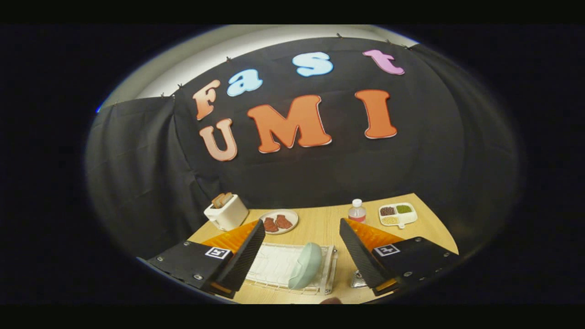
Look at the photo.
* **measured depth of the white dish rack at [274, 265]:** 34.5 centimeters
* **distance camera to pixel [280, 140]:** 59.7 centimeters
* **the table at [324, 224] distance to camera:** 51.1 centimeters
* **pixel [285, 137] distance to camera:** 58.5 centimeters
